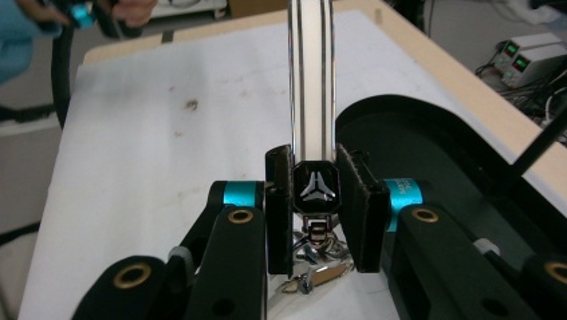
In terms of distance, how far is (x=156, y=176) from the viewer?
327 millimetres

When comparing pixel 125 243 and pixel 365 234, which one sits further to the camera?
pixel 125 243

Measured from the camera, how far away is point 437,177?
306 mm

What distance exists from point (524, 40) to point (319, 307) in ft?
5.927

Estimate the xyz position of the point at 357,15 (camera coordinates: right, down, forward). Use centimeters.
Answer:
(14.0, -27.4, 54.8)

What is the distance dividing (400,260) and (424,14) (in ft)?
5.433

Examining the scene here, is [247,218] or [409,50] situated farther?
[409,50]

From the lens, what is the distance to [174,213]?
0.295 meters

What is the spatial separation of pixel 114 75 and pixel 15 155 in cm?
127.0

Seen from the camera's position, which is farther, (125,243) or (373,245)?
(125,243)

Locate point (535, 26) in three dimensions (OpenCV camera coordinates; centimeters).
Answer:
(164.3, -87.4, 188.3)

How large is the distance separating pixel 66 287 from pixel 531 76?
186.1 cm

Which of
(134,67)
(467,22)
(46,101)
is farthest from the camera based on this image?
(467,22)

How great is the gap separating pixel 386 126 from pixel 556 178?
192 millimetres

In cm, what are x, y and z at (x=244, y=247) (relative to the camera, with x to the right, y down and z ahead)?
(-0.8, 1.7, 5.8)

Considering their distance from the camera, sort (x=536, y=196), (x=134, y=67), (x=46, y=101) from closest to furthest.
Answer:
(x=536, y=196) < (x=134, y=67) < (x=46, y=101)

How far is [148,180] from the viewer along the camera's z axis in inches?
12.73

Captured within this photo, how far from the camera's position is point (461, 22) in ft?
6.432

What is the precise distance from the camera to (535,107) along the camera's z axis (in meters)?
1.311

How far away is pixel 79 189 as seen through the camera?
320mm

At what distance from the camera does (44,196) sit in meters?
1.152

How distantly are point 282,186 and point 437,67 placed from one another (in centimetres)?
48.1

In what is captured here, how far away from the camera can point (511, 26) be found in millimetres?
1894
